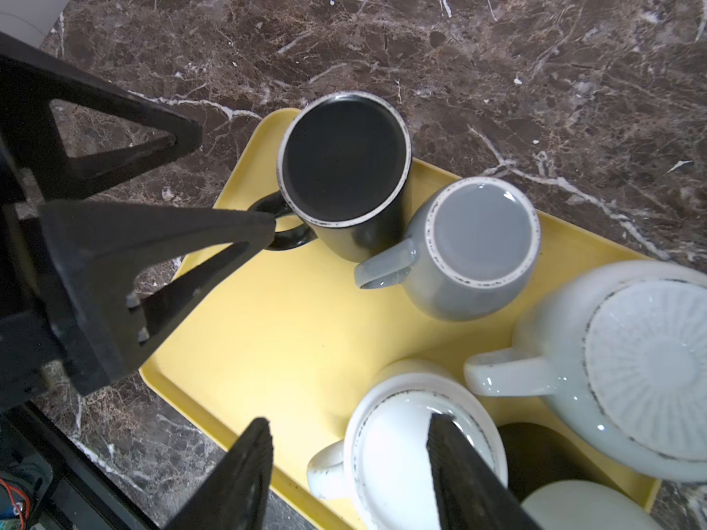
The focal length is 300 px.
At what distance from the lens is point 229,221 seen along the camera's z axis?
113 millimetres

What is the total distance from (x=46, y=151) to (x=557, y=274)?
12.13 inches

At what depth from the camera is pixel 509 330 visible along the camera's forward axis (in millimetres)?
226

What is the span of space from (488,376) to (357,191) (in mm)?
116

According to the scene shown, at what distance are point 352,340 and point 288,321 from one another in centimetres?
5.8

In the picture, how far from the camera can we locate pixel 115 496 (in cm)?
25.9

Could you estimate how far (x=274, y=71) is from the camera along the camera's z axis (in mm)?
310

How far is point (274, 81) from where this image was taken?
308 mm

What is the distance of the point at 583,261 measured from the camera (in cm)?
22.3

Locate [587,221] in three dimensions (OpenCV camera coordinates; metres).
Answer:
(0.183, -0.032, 0.233)

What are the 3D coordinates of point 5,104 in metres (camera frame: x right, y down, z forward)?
(-0.131, -0.057, 0.110)

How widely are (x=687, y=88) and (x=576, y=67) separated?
3.20 inches

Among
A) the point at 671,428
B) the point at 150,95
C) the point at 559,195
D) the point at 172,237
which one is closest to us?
the point at 172,237

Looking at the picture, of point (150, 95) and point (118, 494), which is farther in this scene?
point (150, 95)

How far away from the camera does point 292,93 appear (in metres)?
0.30

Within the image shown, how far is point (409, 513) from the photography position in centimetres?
14.7

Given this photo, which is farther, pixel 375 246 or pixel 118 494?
pixel 118 494
